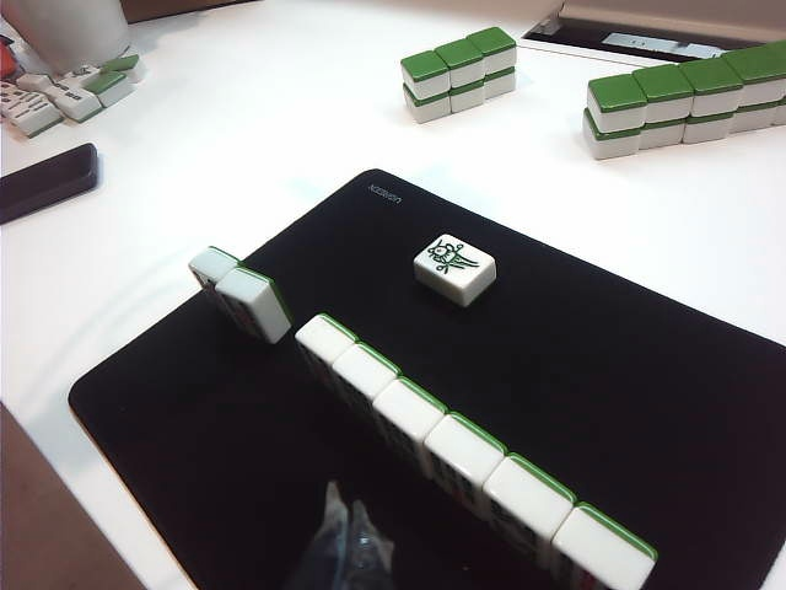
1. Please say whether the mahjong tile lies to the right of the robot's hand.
Yes
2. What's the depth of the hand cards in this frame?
23.8 cm
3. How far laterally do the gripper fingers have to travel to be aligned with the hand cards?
Right 3.8 cm
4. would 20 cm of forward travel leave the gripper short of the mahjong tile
Yes
